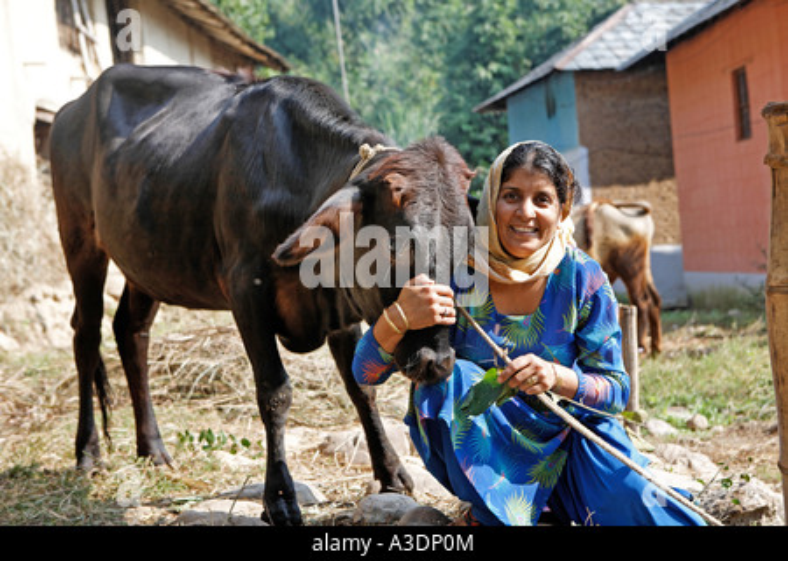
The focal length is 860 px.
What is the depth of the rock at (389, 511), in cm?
349.1
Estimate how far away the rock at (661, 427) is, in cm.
547.7
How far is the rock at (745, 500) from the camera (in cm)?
328.7
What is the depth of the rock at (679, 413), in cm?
599.2
